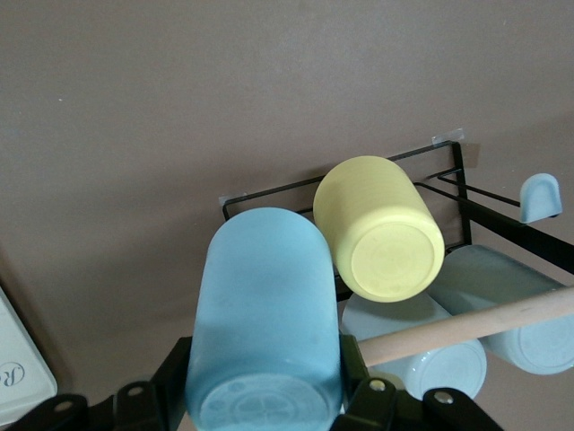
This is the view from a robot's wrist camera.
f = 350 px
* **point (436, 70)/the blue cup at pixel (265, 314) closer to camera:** the blue cup at pixel (265, 314)
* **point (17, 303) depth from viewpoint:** 35 cm
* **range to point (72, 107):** 30 cm
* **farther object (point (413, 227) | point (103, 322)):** point (103, 322)
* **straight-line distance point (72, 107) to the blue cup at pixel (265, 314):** 28 cm
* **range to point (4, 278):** 34 cm
